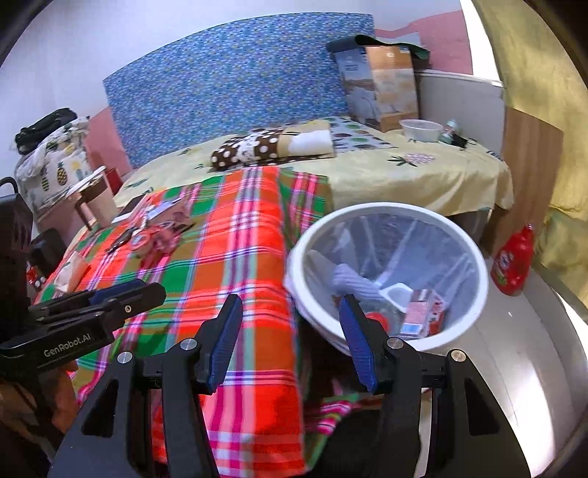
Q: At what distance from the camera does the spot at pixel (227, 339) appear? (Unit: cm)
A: 8.9 cm
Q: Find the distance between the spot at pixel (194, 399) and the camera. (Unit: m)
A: 0.052 m
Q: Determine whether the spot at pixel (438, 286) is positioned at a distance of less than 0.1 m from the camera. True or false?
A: False
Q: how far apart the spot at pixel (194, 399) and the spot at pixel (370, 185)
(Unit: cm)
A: 63.6 cm
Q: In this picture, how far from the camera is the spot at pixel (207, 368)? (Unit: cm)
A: 6.6 cm
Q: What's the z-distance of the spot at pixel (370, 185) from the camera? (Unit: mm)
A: 593 mm
